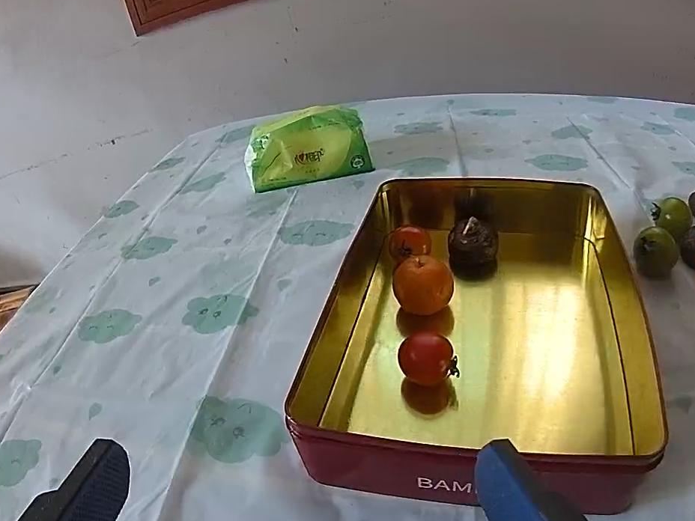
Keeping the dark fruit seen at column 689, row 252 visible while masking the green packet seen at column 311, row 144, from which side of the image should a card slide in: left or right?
left
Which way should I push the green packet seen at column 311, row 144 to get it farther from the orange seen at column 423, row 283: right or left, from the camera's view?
left
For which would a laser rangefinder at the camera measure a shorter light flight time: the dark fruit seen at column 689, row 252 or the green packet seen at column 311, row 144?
the dark fruit
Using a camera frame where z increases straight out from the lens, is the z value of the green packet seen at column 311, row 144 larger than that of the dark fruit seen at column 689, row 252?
yes
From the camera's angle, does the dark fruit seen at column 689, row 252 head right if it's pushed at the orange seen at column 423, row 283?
no
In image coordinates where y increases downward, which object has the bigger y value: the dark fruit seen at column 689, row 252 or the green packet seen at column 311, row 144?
the dark fruit
